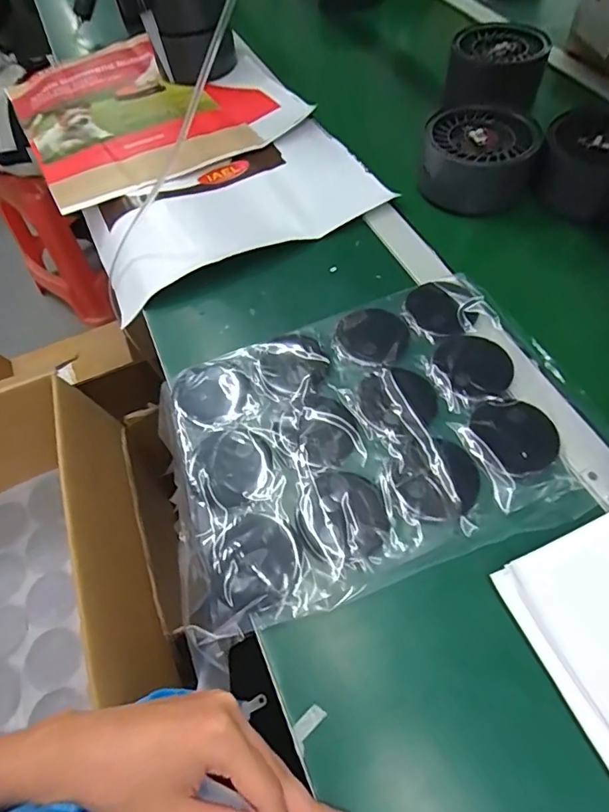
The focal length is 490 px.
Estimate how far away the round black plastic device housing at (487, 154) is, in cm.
62.0
